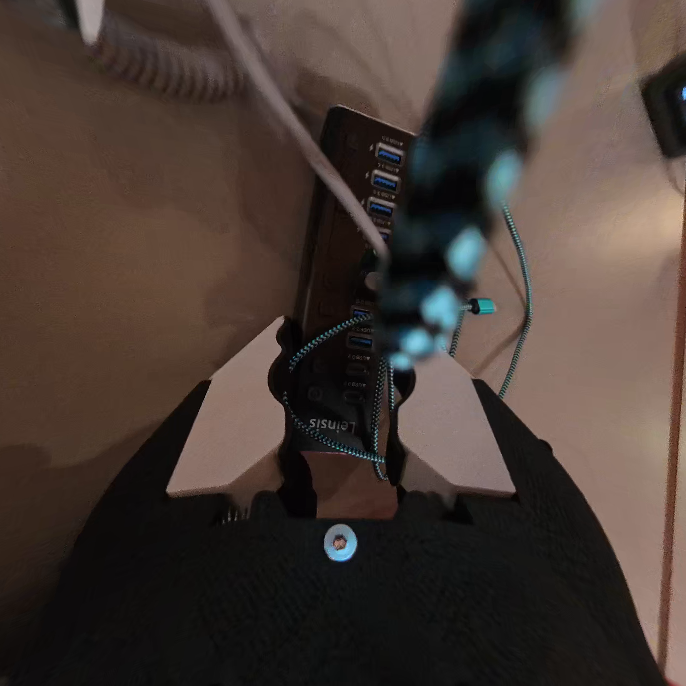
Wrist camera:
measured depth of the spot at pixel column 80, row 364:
12 cm
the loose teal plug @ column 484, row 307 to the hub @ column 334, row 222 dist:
12 cm
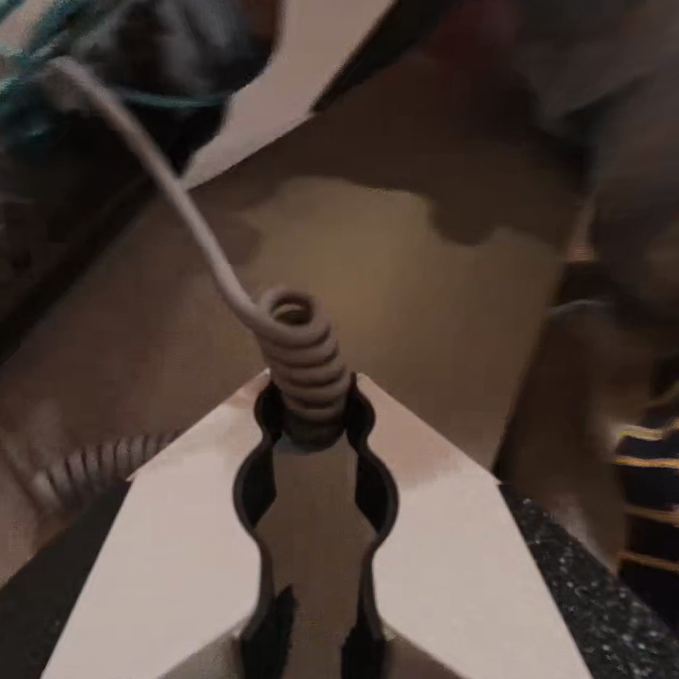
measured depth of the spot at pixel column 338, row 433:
13 cm
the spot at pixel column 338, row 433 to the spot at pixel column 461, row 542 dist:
5 cm
